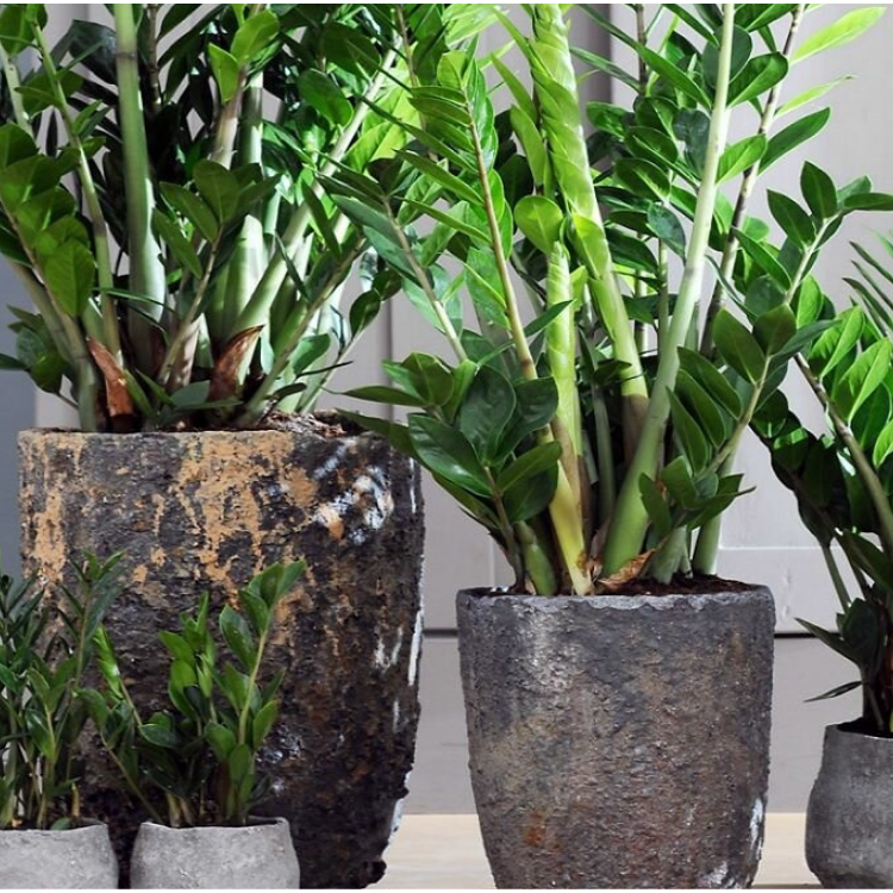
**Question:** What's the actual width across the large dark textured pot located at <316, 629>? Round it.
**Answer:** 0.5 m

**Question:** How long does the textured pot rim located at <186, 433> measure from end to end? Round it.
**Answer:** 0.4 m

